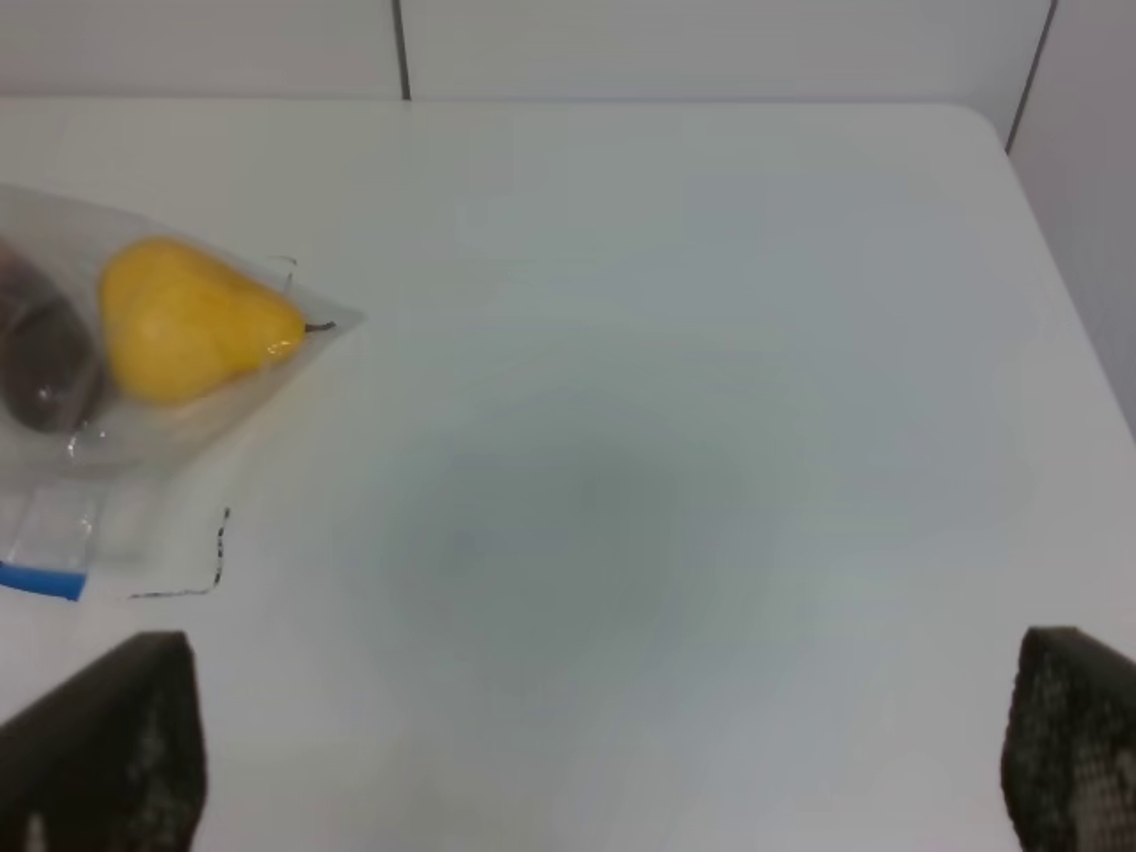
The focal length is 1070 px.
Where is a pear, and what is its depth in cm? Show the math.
Position in the image: (187, 318)
Edges: (105, 348), (253, 280)
Apparent size = sqrt((253 - 105)^2 + (348 - 280)^2) = 163 px
Actual size: about 7.5 cm
Distance = focal length * actual size / apparent size = 1070 * 7.5 / 163 = 49.2 cm
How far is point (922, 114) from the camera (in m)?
0.70
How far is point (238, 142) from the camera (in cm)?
68.8
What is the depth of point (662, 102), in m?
0.72
